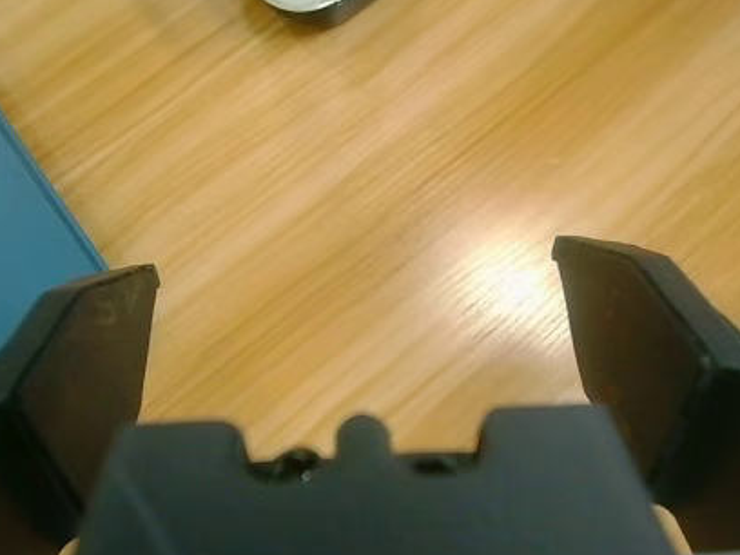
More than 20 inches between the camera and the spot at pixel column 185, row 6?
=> No
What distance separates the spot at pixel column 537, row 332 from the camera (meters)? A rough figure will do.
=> 0.30
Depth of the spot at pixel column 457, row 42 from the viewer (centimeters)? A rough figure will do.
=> 33
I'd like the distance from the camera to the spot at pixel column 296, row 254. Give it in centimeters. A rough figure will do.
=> 29
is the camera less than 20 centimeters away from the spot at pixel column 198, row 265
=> No
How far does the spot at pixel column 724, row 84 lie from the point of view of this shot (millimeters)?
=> 340
